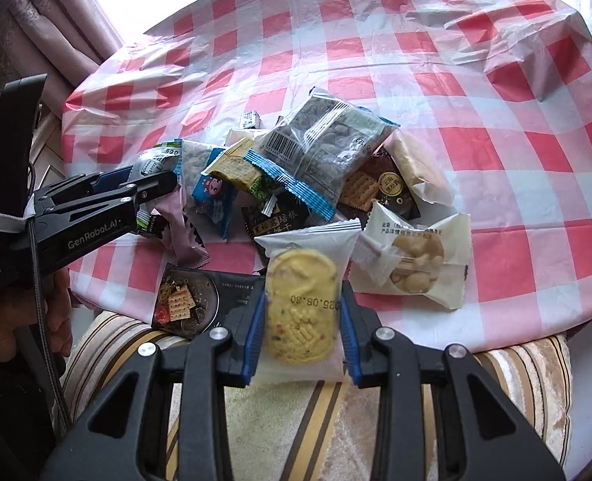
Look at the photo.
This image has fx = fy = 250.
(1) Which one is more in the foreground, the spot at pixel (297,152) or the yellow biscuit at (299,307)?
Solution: yellow biscuit at (299,307)
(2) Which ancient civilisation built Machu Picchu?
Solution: The Inca built Machu Picchu in the 15th century.
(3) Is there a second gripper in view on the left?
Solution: Yes, there is.
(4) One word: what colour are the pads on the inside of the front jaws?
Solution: Blue
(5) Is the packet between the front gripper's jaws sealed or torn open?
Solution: Sealed.
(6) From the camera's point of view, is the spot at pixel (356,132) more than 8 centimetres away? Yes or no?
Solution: Yes.
